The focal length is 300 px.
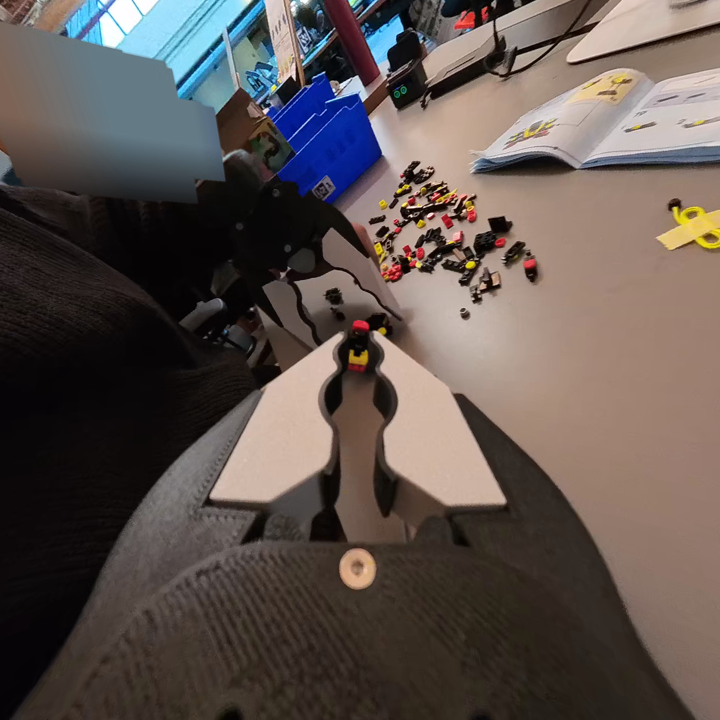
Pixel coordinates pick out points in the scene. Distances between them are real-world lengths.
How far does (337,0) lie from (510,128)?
80.8cm

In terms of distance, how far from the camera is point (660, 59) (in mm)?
285

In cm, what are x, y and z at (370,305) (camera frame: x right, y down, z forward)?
(1.2, -6.1, 33.9)

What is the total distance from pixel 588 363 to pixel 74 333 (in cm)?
33.6

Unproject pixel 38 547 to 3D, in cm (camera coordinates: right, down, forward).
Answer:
(-16.4, 9.5, 15.4)

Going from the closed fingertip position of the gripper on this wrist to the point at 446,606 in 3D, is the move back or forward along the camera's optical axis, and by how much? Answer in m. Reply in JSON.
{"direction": "back", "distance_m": 0.107}

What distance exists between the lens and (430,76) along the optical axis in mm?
685

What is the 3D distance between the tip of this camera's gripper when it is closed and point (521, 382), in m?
0.117

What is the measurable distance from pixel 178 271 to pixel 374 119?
0.680 metres

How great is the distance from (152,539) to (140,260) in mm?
398

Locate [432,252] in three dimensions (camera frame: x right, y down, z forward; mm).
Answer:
(77, -114, 319)

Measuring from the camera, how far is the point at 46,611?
0.147 m

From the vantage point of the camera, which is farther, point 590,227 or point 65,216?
point 65,216

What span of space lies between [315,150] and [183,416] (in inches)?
19.80

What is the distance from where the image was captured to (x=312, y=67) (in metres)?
3.717

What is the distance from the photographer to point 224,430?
8.1 cm

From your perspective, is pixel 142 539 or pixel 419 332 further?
pixel 419 332

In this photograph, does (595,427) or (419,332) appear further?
(419,332)

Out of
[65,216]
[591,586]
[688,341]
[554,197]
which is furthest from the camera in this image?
[65,216]

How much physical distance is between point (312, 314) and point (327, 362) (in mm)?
306

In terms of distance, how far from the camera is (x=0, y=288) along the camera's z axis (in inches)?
7.52

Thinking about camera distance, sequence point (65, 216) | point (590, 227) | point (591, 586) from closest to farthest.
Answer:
1. point (591, 586)
2. point (590, 227)
3. point (65, 216)

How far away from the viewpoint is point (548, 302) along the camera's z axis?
21.6 cm

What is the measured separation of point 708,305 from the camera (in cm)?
16.1

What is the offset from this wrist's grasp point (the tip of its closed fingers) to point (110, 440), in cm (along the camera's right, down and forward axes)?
(-17.0, 6.9, 5.3)

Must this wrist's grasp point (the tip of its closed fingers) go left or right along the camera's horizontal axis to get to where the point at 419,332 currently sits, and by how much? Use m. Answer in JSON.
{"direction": "right", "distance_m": 0.054}

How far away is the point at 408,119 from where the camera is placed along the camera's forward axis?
607mm
